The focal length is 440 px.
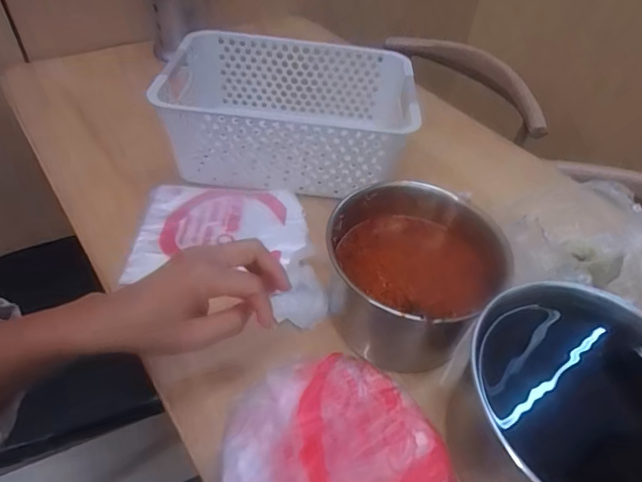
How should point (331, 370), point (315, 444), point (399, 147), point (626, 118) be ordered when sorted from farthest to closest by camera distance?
point (626, 118), point (399, 147), point (331, 370), point (315, 444)

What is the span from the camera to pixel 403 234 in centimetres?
44.5

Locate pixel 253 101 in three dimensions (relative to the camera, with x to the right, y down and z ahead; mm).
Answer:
(-100, -209, 653)

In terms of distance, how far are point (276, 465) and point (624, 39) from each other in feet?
3.977

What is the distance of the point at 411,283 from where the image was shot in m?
0.413

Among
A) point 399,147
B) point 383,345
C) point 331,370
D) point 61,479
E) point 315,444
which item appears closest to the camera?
point 315,444

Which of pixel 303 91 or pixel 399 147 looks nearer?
pixel 399 147

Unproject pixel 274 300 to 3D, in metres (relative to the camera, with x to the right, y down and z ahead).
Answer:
(-0.046, 0.058, 0.451)

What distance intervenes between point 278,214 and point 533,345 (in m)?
0.299

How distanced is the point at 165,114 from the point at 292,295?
23.7 cm

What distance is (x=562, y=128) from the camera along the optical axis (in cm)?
112.8

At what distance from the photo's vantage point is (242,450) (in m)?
0.282

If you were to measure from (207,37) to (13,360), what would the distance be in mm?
444

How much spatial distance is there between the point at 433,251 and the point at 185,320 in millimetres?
243

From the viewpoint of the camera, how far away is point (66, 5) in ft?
2.689

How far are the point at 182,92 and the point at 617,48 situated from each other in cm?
104.1

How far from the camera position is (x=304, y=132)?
0.479 metres

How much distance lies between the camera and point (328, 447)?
286 mm

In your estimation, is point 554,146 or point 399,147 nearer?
point 399,147

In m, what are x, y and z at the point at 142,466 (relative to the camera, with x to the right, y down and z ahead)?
(-0.367, 0.463, 0.961)

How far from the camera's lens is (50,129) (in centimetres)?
64.1

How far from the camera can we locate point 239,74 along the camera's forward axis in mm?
623

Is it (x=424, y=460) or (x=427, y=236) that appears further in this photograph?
(x=427, y=236)
